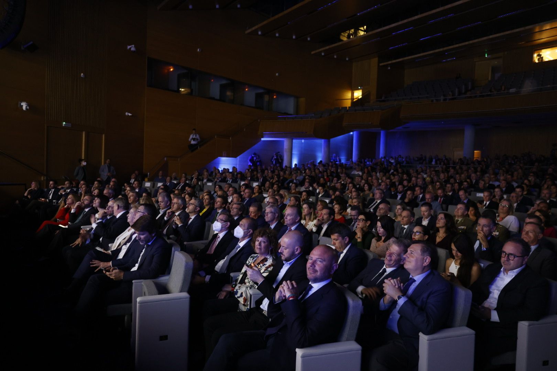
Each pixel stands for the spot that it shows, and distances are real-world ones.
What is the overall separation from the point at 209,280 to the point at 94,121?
9.02 m

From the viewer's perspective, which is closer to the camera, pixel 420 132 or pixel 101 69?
pixel 101 69

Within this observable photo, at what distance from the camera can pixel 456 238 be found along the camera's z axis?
254cm

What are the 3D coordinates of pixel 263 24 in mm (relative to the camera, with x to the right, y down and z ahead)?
(-527, -5551, 13625)

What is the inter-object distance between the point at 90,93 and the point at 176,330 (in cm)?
959

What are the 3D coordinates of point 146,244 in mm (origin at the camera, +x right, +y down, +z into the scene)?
(-984, 441, 2959)

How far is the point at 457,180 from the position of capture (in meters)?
7.94

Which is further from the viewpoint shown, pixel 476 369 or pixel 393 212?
pixel 393 212

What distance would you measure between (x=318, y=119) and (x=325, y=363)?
40.2ft

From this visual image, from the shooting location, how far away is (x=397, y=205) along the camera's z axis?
4.44 meters

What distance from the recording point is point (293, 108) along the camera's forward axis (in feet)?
54.4

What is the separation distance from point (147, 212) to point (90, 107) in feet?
27.1

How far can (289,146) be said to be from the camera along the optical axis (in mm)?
15031

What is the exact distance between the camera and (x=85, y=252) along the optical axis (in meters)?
3.71

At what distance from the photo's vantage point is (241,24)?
14320 mm

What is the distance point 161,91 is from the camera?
1223cm

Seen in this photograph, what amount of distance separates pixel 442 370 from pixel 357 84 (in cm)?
1736

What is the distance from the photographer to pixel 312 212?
4.62 m

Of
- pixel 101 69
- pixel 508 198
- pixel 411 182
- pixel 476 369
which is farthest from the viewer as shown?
pixel 101 69

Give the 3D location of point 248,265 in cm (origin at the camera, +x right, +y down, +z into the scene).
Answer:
(-21, 55, 270)

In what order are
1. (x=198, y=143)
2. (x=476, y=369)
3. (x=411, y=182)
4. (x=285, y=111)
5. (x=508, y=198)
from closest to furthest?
1. (x=476, y=369)
2. (x=508, y=198)
3. (x=411, y=182)
4. (x=198, y=143)
5. (x=285, y=111)

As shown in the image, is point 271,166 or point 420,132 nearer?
point 271,166

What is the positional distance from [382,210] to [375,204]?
1.83 m
